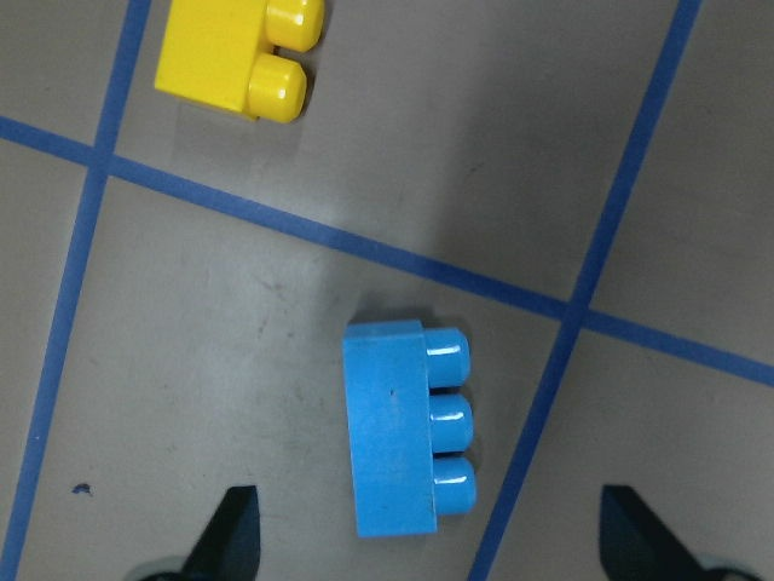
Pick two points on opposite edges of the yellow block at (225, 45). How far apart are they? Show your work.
Real size: about 5.1 cm
Edge pixels: (166, 33), (292, 60)
Size in the image = sqrt((292 - 166)^2 + (60 - 33)^2) = 129 px
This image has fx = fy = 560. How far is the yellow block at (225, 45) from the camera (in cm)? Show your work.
Depth = focal length * real size / size in the image = 560 * 5.1 / 129 = 22.1 cm
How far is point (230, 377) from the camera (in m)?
0.281
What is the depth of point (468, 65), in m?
0.258
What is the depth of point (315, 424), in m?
0.286
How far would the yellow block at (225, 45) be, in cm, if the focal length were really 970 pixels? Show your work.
Depth = focal length * real size / size in the image = 970 * 5.1 / 129 = 38.3 cm
